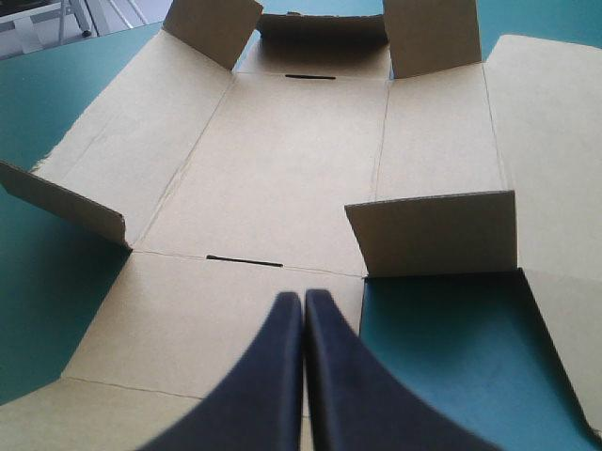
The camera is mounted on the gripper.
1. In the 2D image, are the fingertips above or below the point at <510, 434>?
above
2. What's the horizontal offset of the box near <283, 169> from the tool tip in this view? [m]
left: 0.011 m
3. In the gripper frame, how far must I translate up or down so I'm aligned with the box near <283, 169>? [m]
down: 0.049 m
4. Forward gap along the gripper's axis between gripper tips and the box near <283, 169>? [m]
approximately 0.301 m
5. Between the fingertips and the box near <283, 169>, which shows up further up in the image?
the box near <283, 169>
